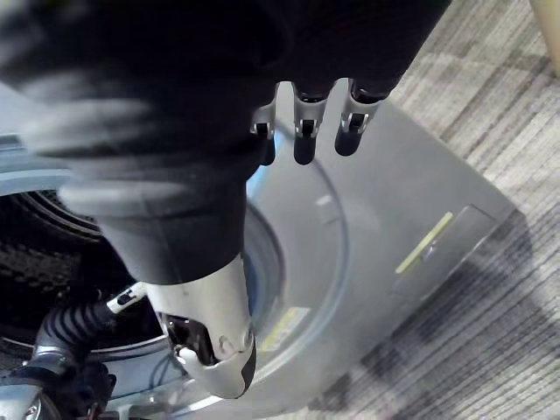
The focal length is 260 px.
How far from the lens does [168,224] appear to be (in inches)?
2.53

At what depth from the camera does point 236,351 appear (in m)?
0.102

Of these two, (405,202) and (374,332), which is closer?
(405,202)

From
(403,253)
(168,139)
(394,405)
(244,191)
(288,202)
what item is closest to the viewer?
(168,139)

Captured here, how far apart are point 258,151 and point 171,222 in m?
0.029

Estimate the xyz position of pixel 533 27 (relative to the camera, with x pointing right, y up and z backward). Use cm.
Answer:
(41.6, 30.7, -40.4)

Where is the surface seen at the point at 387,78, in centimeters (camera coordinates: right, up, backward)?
(3.5, 4.4, -8.2)

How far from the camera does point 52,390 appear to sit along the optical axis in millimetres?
240

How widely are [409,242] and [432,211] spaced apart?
0.046 meters

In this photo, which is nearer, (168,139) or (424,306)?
(168,139)

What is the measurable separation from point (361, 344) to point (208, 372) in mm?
434

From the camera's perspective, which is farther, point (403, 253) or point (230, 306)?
point (403, 253)

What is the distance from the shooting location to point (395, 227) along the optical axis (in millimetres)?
297

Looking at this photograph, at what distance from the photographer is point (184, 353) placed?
0.094m

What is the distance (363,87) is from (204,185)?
7.6cm

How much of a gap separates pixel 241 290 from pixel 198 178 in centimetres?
4.9

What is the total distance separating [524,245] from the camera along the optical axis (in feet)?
1.183

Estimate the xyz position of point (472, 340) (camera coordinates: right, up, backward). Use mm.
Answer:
(292, -176, -383)

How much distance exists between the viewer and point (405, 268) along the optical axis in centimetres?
35.6

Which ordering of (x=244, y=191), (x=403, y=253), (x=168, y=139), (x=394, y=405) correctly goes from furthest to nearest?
1. (x=394, y=405)
2. (x=403, y=253)
3. (x=244, y=191)
4. (x=168, y=139)

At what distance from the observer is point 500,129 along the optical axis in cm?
41.4

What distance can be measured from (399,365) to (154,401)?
1.292 ft

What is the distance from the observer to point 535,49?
1.298 feet
